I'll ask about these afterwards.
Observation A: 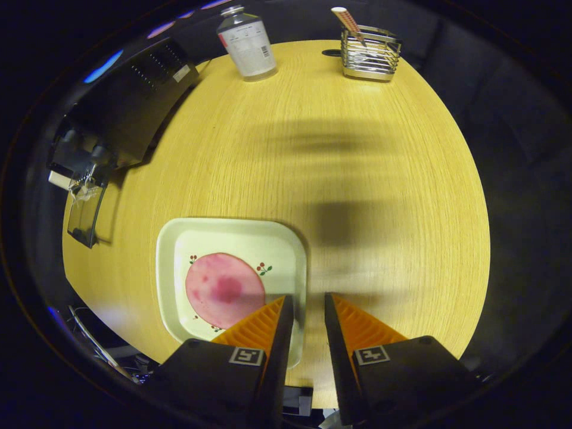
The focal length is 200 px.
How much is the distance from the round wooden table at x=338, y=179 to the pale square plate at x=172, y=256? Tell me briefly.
approx 19.3 cm
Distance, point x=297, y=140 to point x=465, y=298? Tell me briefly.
25.5 cm
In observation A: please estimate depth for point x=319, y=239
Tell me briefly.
15.9 cm or so.
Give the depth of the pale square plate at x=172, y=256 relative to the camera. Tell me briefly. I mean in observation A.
About 18.4 cm from the camera.
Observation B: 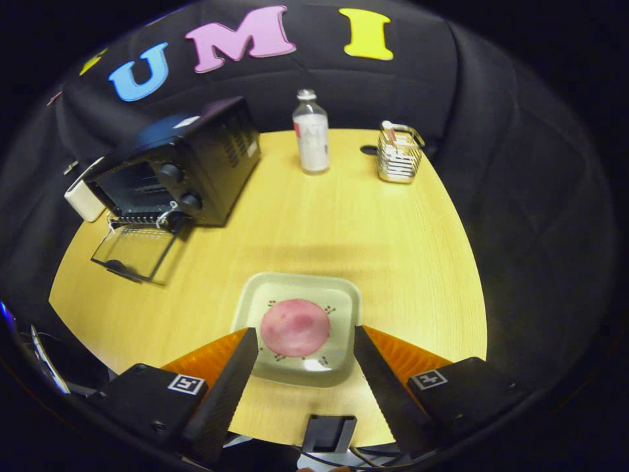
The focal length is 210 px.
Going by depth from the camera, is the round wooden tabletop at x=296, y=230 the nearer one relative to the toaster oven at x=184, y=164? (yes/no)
No
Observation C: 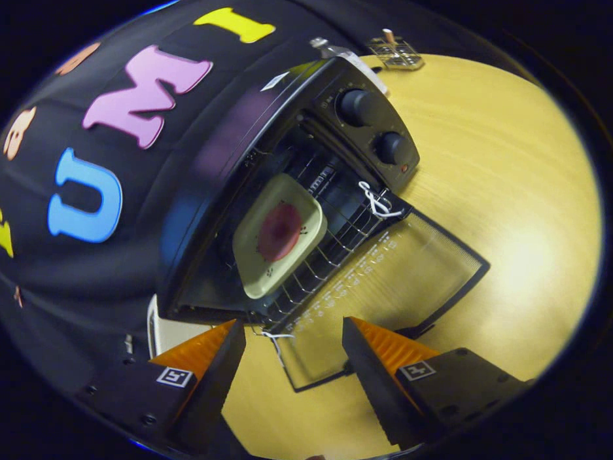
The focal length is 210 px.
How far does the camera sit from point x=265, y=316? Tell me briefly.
Close to 28.3 cm.
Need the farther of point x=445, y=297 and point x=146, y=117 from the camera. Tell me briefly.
The more distant is point x=146, y=117.
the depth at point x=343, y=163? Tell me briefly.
Maybe 19.6 cm.
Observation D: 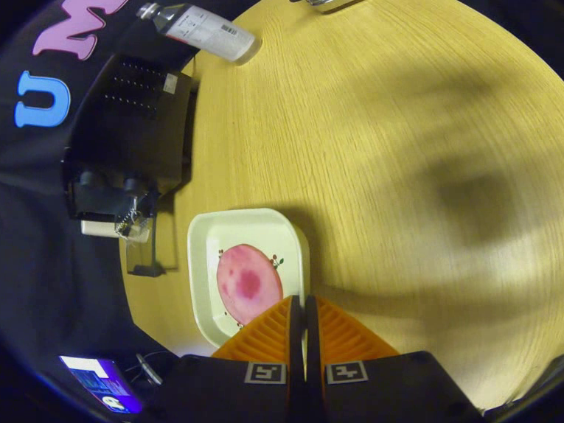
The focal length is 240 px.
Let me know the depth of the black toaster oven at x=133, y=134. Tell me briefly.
Maybe 26.7 cm.
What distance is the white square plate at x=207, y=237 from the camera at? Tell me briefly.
That's 23.7 cm.
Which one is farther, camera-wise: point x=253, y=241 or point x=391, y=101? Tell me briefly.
Point x=253, y=241 is the more distant one.
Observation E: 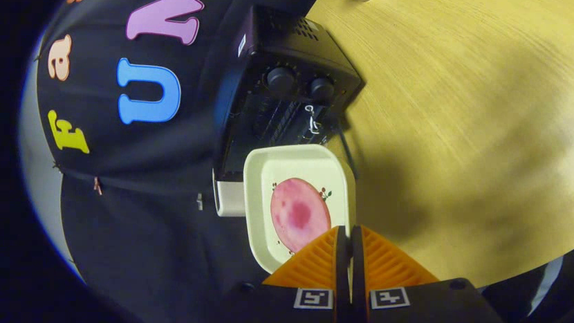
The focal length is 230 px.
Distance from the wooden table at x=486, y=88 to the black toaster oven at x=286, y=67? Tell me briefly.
Close to 24.3 cm.
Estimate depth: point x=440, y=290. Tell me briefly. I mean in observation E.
Roughly 5.7 cm from the viewpoint.
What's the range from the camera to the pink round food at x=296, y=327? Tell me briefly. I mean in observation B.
Around 23.7 cm.
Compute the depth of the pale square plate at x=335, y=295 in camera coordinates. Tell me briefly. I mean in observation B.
The pale square plate at x=335, y=295 sits about 26.7 cm away.
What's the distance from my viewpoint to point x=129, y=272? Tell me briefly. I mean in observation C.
Estimated at 59.6 cm.
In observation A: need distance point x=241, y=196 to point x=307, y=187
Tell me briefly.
It comes to 6.4 cm.
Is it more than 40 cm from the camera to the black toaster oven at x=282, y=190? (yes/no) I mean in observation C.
No
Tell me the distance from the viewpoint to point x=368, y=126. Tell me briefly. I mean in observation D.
Around 16.0 cm.
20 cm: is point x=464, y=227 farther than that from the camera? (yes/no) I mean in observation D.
No
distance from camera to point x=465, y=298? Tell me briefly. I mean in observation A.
11.1 cm, roughly.
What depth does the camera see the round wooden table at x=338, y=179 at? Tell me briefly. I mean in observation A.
It's roughly 16.6 cm from the lens.
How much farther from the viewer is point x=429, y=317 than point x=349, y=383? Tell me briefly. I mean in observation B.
3.9 cm behind.
